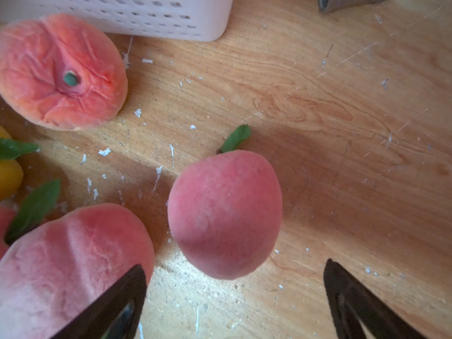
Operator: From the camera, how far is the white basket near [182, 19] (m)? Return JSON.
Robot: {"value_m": 0.119}
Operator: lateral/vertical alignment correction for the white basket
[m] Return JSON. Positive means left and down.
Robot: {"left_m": 0.035, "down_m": -0.111}
